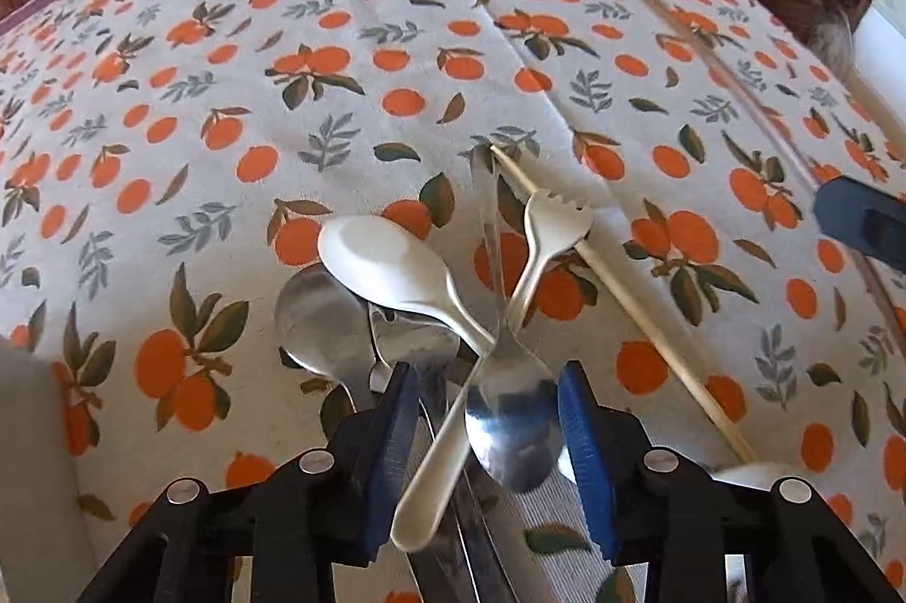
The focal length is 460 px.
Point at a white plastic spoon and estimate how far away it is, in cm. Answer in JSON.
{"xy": [387, 264], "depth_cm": 14.4}
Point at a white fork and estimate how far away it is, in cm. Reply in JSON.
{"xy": [551, 230], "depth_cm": 15.6}
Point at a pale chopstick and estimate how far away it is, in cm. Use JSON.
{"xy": [611, 286], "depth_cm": 17.0}
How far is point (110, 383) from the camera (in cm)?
13.0
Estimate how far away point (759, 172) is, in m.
0.217
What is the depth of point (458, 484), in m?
0.132
